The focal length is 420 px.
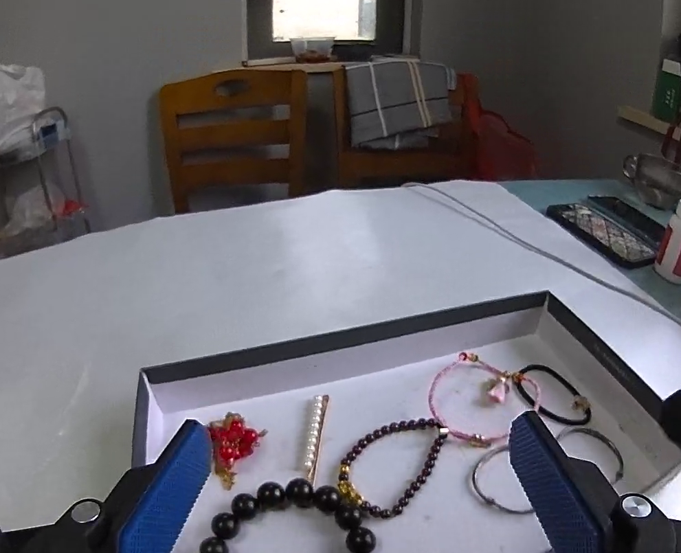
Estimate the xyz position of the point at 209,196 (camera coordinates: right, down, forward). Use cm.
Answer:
(-38.5, -23.9, 118.7)

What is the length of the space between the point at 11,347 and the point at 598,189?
86.5 cm

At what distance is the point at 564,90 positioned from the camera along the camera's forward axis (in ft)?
3.297

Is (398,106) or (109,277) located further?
(398,106)

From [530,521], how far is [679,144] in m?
0.915

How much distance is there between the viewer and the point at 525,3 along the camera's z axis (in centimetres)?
105.0

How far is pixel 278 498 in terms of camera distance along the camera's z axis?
190 millimetres

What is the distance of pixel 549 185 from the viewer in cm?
63.4

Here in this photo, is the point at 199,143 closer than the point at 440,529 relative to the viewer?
No

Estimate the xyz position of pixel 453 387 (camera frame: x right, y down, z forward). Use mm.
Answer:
(75, 73, 267)

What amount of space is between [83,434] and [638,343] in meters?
0.440

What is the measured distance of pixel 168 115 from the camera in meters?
1.048

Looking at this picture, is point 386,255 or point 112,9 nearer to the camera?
point 386,255

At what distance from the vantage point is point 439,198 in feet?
1.840

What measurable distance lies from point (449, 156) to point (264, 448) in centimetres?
109.2

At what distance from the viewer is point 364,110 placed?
3.545 ft

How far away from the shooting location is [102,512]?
0.066 meters

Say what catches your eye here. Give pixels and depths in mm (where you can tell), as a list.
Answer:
- pink cord bracelet (466, 406)
- pearl hair clip (318, 437): 232 mm
- dark purple bead bracelet (397, 468)
- thin silver bangle (493, 485)
- black hair tie (559, 399)
- red bead ornament (233, 440): 216 mm
